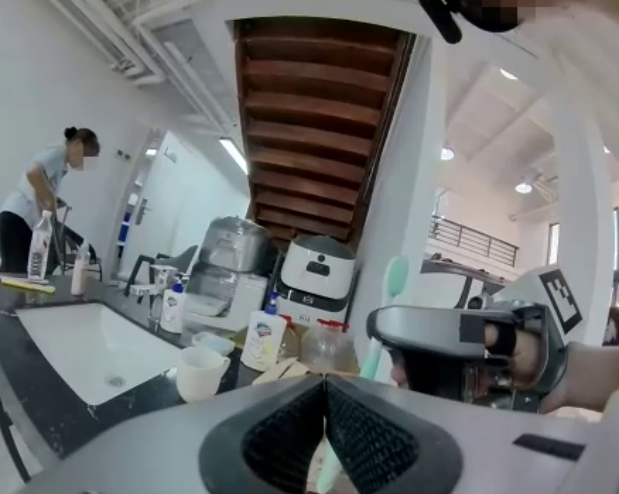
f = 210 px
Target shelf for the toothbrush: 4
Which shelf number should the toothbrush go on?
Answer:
The toothbrush should go on shelf 4.
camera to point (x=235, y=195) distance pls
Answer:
424 cm.
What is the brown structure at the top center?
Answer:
It is the underside of a wooden staircase.
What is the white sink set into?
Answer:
The white sink is set into a dark countertop.
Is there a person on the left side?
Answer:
Yes, there is.
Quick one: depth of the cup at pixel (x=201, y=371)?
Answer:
29 cm.
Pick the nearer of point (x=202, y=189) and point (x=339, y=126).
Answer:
Point (x=339, y=126).
